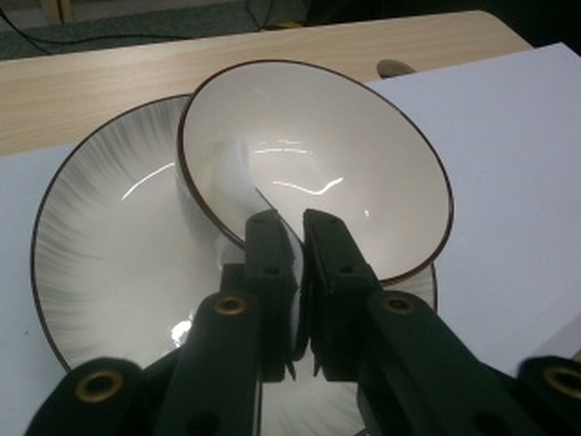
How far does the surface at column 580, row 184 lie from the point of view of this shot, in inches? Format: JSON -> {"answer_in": 13.1}
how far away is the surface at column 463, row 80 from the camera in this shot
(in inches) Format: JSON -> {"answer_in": 14.2}
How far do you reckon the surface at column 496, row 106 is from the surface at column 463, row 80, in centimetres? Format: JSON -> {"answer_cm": 3.5}
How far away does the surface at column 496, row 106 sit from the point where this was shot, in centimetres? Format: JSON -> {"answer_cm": 35.4}
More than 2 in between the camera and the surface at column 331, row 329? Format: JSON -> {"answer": true}
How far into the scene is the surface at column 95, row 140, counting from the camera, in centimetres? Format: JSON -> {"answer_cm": 17.8}
